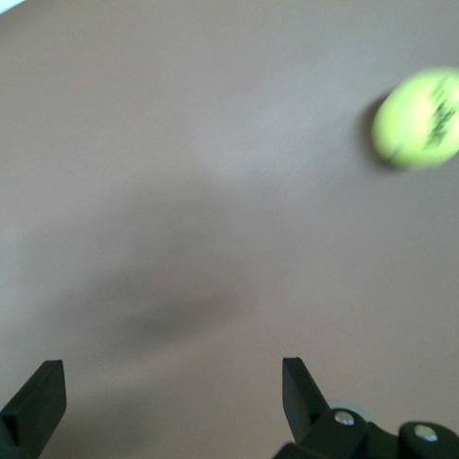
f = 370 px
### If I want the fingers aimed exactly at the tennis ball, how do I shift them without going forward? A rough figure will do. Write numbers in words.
One hundred seventy-nine millimetres to the right / one hundred thirty-one millimetres up.

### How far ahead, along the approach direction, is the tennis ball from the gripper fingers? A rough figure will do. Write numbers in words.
One hundred fourteen millimetres.

